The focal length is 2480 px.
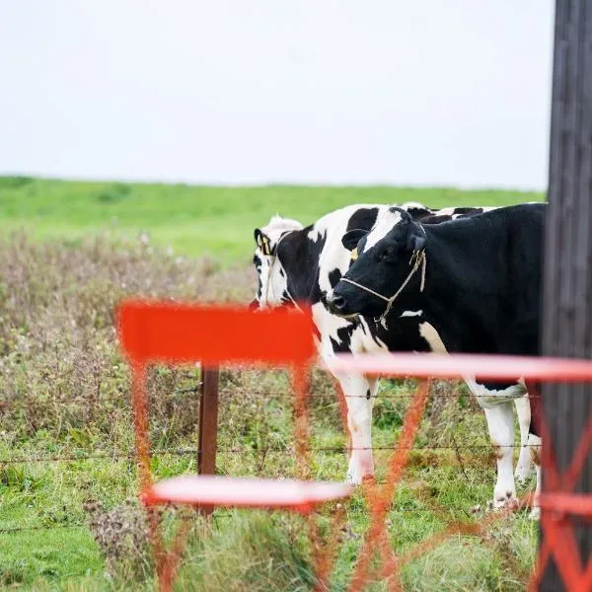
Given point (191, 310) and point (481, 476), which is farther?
point (481, 476)

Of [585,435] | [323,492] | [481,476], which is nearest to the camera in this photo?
[585,435]

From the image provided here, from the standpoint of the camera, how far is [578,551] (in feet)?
28.0

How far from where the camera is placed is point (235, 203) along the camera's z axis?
247ft

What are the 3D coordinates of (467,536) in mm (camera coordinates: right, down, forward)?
(956, 1342, 13844)

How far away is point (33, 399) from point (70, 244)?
24823mm

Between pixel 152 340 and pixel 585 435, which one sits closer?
pixel 585 435

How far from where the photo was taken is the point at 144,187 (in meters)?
78.2

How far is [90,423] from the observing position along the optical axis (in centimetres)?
1822

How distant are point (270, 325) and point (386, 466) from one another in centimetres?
554

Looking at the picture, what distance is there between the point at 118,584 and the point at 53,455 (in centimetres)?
575

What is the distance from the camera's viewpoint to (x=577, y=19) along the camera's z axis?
857cm

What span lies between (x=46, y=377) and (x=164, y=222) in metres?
50.4

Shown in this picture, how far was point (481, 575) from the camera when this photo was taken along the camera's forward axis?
37.5 feet

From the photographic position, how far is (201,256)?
161ft

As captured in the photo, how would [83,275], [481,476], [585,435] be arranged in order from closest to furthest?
[585,435] < [481,476] < [83,275]

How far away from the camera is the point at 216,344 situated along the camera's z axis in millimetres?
12070

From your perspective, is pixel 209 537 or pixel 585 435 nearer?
pixel 585 435

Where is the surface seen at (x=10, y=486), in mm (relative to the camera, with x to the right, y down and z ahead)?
(-1883, 1259, 16344)

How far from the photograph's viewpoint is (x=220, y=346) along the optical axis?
12.1 meters

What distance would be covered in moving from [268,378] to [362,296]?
7423 millimetres

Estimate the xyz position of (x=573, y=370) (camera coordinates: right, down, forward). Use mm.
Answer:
(902, 242, 8047)

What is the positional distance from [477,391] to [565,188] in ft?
24.9
